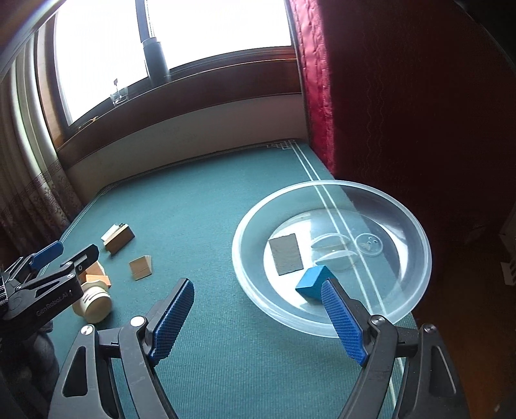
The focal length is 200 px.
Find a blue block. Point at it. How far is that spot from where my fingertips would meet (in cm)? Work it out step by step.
Where the fingertips would meet: at (261, 281), depth ≈ 12.9 cm
Blue block: at (311, 282), depth ≈ 18.0 cm
Ahead = object depth − fingertip depth = 18.0 − 12.9 = 5.1 cm
Right of the fingertips ≈ 4.9 cm
Down from the fingertips ≈ 1.7 cm
Total distance = √(ahead² + right² + down²) = √(5.1² + 4.9² + 1.7²) = 7.3 cm
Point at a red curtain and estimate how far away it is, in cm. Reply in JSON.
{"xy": [403, 97], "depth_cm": 23.2}
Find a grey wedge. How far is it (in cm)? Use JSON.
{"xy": [286, 255], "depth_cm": 21.4}
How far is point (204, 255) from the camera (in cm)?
25.6
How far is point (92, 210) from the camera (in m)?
0.47
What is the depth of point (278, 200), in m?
0.28
